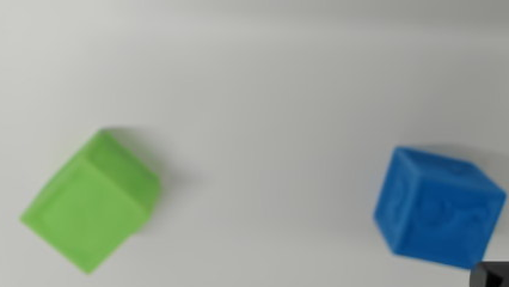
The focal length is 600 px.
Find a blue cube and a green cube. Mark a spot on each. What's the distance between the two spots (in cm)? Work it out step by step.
Blue cube: at (437, 213), depth ≈ 35.9 cm
Green cube: at (100, 199), depth ≈ 35.5 cm
Gap across the image ≈ 19.9 cm
Depth gap = 35.9 - 35.5 = 0.4 cm
Distance = √(gap across the image² + depth gap²) = √(19.9² + 0.4²) = 19.9 cm
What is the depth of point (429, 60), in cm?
38.8
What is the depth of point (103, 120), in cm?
39.6
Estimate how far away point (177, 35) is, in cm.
38.2
